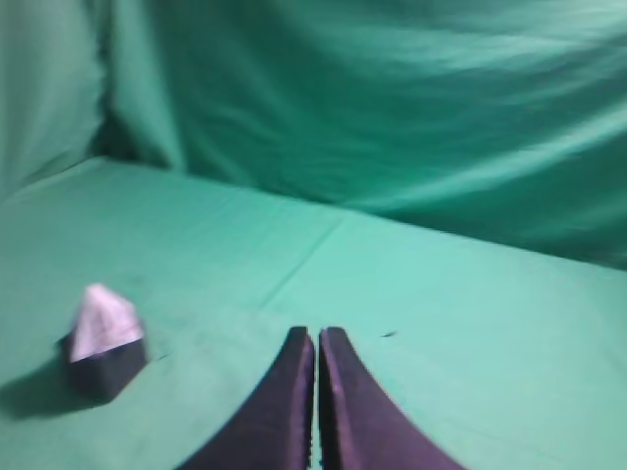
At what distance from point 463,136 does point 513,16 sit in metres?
0.165

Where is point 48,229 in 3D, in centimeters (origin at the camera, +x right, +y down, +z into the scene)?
(-42.7, -0.9, 78.8)

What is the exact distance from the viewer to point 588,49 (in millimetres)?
578

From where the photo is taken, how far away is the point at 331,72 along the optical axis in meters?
0.747

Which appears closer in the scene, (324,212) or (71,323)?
(71,323)

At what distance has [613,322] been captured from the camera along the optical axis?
56.2cm

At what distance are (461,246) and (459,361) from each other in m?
0.228

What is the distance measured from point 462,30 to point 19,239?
0.723m

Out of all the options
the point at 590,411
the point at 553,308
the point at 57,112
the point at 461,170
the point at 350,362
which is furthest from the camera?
the point at 57,112

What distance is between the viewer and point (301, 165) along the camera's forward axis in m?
0.846

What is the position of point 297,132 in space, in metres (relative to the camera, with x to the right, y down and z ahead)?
(-0.027, -0.177, 0.823)

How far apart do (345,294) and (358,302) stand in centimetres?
2.2

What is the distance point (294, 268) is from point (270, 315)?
9.8 centimetres

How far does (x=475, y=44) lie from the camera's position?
634 millimetres

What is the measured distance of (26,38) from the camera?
0.798 meters

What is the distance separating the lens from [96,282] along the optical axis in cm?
65.7

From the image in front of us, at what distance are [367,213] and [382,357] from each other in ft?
1.101

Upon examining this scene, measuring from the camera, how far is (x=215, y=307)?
60.6 centimetres

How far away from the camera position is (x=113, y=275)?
0.670 meters

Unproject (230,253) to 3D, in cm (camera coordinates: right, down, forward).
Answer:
(-12.1, 2.7, 70.9)

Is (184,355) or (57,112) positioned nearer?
(184,355)

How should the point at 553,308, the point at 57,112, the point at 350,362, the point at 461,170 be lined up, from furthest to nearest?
1. the point at 57,112
2. the point at 461,170
3. the point at 553,308
4. the point at 350,362
